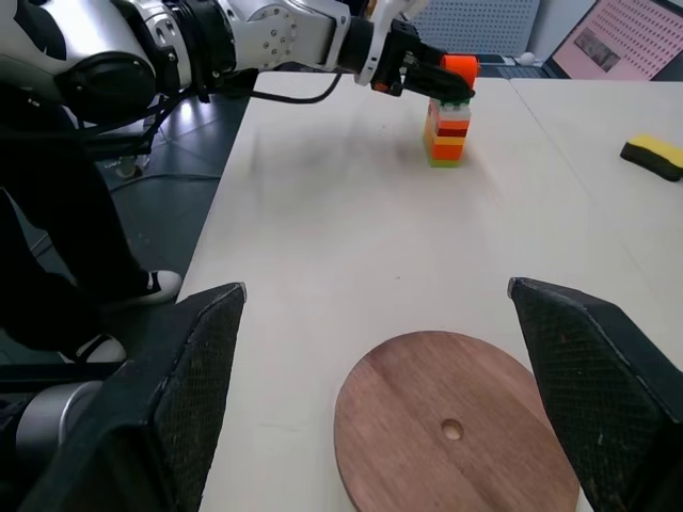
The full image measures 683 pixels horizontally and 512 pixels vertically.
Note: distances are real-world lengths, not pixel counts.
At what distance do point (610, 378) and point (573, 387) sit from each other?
0.011 meters

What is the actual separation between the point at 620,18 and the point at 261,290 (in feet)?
3.411

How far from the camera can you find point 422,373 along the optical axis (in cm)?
27.1

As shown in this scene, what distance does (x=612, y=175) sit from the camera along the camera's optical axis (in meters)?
0.471

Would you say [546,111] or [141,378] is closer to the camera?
[141,378]

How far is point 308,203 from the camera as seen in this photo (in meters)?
0.413

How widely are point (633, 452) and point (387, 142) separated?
0.463m

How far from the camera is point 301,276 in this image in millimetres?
346

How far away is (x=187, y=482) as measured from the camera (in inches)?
2.61

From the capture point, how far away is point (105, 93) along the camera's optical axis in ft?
0.929

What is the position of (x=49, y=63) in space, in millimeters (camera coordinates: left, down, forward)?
(185, -125, 268)

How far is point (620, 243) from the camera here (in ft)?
1.279

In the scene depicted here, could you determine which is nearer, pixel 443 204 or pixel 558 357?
pixel 558 357

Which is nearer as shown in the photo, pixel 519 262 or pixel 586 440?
pixel 586 440

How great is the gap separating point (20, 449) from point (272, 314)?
0.750 ft

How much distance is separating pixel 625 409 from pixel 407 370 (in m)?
0.216

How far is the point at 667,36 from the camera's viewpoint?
0.814 m

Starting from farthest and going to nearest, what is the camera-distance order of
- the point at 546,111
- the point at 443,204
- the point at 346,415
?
the point at 546,111
the point at 443,204
the point at 346,415

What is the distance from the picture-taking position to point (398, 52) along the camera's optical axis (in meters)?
0.388

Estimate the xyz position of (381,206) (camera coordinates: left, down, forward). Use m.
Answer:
(-0.044, -0.050, 0.414)

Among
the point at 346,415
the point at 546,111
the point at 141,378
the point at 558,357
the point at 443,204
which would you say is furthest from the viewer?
the point at 546,111

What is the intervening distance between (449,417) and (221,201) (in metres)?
0.285

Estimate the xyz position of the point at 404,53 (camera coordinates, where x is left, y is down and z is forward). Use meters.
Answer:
(-0.064, -0.190, 0.390)
